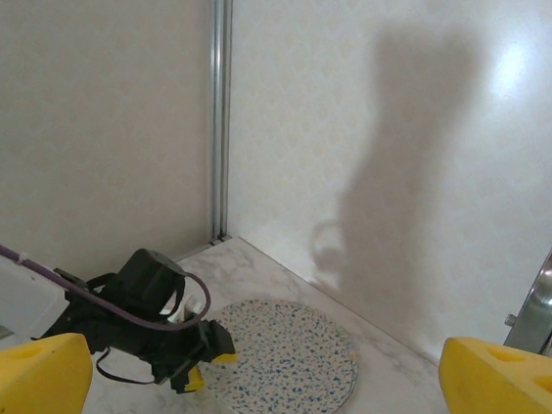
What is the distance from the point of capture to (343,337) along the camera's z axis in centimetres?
68.4

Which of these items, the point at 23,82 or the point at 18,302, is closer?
the point at 18,302

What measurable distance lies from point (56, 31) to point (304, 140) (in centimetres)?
44.6

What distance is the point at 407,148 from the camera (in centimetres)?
58.1

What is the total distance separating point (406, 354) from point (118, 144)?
65.9 centimetres

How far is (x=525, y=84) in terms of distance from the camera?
451 millimetres

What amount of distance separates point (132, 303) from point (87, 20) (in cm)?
47.6

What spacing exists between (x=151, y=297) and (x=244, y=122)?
0.498 metres

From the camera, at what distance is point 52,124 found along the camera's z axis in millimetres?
633

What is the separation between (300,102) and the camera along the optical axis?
27.73 inches

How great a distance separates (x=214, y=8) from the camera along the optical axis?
0.764m

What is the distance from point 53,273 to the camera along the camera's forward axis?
1.273 feet

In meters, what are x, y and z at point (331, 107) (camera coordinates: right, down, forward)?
(0.094, -0.170, 0.658)

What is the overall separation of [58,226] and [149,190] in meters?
0.196

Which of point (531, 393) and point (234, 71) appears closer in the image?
point (531, 393)

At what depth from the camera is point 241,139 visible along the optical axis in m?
0.865

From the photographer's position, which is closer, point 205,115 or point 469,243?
point 469,243

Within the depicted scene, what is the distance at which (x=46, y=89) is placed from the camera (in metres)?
0.606

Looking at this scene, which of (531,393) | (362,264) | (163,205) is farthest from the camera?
(163,205)

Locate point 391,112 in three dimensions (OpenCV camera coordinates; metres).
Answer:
(0.172, -0.142, 0.582)

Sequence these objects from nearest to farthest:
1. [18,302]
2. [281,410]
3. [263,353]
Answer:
1. [18,302]
2. [281,410]
3. [263,353]

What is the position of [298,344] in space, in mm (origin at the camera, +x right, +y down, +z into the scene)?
(37, 235, 663)

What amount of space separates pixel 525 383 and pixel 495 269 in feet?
1.790
